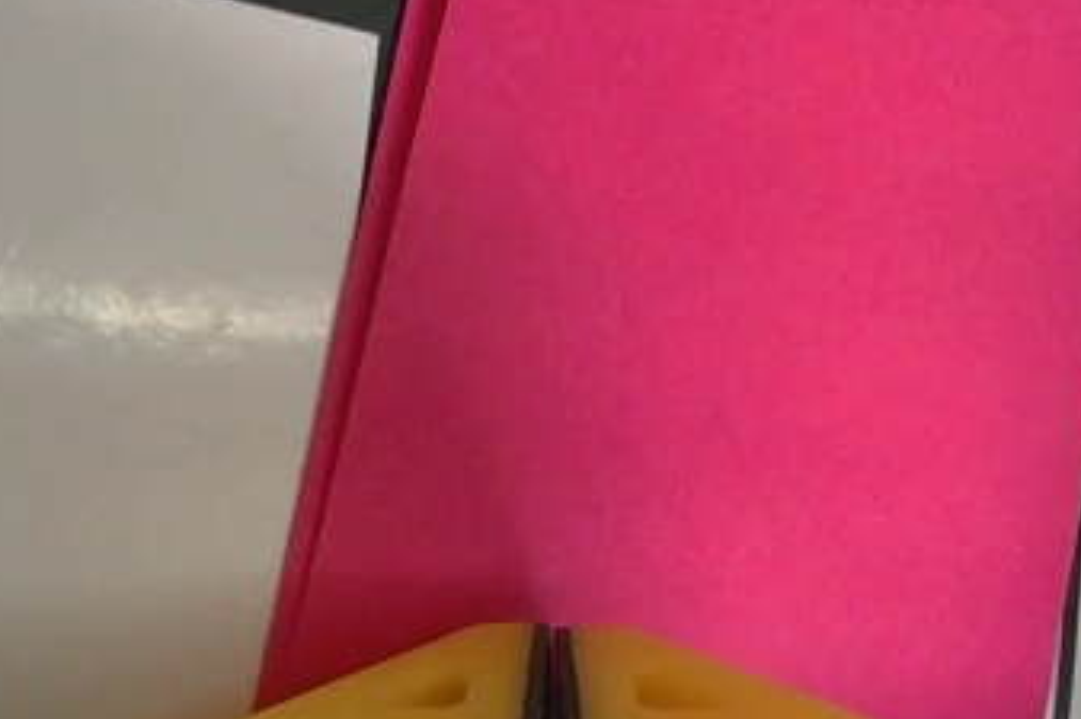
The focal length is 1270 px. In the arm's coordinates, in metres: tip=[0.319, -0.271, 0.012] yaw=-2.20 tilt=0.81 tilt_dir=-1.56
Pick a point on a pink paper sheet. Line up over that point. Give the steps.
Pink paper sheet: pixel (737, 340)
Spot straight below the gripper: (518, 666)
Offset right in the picture ~ 0.023 m
Offset up in the picture ~ 0.023 m
Picture right, in the arm's axes = (cos(yaw), sin(yaw)) = (cos(-2.20), sin(-2.20)) = (-0.589, -0.808)
Picture up, in the arm's axes = (-sin(yaw), cos(yaw)) = (0.808, -0.589)
Move = offset right * picture right + offset up * picture up = 0.023 * (-0.589, -0.808) + 0.023 * (0.808, -0.589) = (0.005, -0.032) m
Target = tip + move = (0.319, -0.271) + (0.005, -0.032) = (0.324, -0.303) m
Length of the move = sqrt(0.005**2 + (-0.032)**2) = 0.032 m
Lined up already (within 0.02 m)? 0.032 >= 0.02, so no
